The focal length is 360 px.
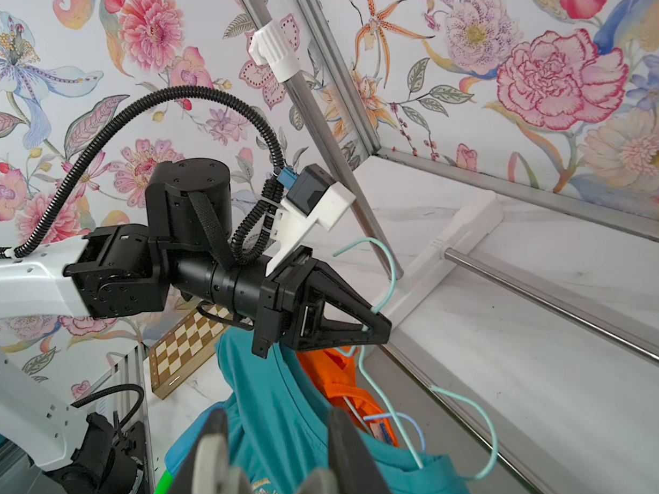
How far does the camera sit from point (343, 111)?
0.89 meters

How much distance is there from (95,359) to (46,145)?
47.6 centimetres

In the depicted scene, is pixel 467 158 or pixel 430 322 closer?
pixel 430 322

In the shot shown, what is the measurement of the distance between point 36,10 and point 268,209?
2.003 feet

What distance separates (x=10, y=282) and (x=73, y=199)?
0.48 m

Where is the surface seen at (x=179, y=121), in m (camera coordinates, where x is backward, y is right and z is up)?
(-0.712, -0.320, 0.249)

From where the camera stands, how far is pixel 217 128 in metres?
0.76

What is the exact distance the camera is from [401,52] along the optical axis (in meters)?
0.66

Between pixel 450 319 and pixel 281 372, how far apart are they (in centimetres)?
25.0

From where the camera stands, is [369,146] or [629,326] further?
[369,146]

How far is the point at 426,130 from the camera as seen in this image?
0.76 meters

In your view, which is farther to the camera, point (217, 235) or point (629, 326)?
point (629, 326)

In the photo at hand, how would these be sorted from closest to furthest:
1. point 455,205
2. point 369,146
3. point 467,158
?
point 455,205 < point 467,158 < point 369,146

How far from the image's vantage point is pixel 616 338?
40.4 cm

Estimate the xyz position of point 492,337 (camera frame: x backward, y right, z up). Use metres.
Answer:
(-0.482, 0.194, -0.101)

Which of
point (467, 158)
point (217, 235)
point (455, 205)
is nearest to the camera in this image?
point (217, 235)

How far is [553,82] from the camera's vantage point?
0.49 metres

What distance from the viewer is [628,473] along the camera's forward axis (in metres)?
0.36

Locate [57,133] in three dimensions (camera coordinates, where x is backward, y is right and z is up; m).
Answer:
(-0.605, -0.519, 0.203)

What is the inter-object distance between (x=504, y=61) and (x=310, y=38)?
0.43 m

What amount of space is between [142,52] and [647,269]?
81.9 cm

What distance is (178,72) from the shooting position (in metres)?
0.68

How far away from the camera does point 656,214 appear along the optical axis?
51.2 centimetres
